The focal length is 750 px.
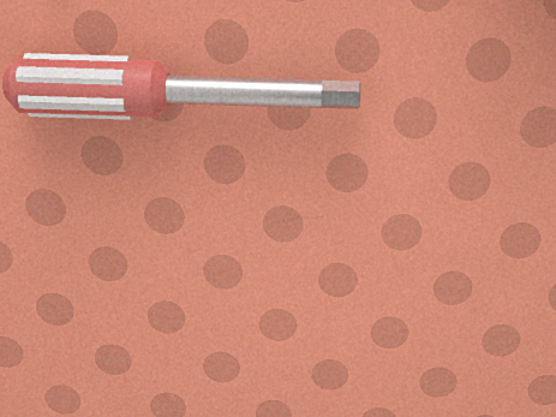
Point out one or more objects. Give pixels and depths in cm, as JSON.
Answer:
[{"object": "screwdriver", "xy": [150, 88], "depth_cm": 18.8}]

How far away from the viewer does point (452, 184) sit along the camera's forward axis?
20.8cm

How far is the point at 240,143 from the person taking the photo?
20.8cm

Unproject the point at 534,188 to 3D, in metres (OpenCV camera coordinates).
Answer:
(0.072, -0.006, 0.207)

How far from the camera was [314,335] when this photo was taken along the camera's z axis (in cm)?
23.2

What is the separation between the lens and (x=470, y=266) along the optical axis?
8.59 inches

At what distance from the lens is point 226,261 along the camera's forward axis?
0.224 metres

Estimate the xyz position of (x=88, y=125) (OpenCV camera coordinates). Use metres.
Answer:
(-0.052, -0.023, 0.210)

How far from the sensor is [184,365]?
24.0 cm

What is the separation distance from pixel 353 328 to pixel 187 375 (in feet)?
0.182

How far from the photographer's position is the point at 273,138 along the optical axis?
20.7 cm

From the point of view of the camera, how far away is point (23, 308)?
236 millimetres

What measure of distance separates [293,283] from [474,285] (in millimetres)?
54
